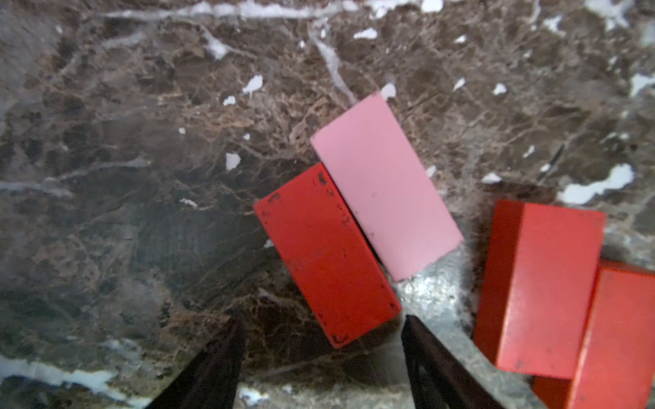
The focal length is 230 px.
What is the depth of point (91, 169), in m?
0.098
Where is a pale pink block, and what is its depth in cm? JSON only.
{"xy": [365, 151], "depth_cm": 8.1}
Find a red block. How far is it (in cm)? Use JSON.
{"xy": [303, 213], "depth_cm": 8.3}
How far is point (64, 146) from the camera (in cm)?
9.8
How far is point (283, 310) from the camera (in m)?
0.102
